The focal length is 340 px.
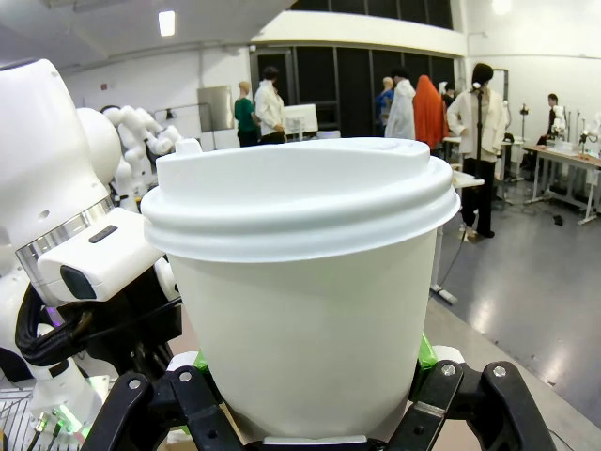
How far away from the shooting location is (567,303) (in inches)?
77.12

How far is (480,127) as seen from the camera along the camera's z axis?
8.570 feet

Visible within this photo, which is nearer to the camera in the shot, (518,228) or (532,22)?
(518,228)

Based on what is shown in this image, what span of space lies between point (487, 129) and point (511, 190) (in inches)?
104.60

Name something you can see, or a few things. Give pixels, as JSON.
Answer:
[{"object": "cup", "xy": [300, 283]}]

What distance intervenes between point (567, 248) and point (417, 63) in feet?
17.52

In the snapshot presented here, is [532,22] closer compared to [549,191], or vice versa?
[549,191]

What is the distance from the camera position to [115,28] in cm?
319.5

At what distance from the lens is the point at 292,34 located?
5504 millimetres

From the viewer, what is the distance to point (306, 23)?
549.7 cm

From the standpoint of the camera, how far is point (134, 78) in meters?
5.13

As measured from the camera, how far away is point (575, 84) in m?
4.18

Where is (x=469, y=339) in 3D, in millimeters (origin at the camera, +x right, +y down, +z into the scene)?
(1006, 644, 1813)

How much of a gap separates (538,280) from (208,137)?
17.589 ft

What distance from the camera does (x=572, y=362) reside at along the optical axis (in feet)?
4.75

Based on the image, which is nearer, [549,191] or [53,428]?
[53,428]

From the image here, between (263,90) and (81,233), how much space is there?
415.8 cm

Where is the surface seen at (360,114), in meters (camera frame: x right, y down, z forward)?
(1.178, -2.350, 6.494)
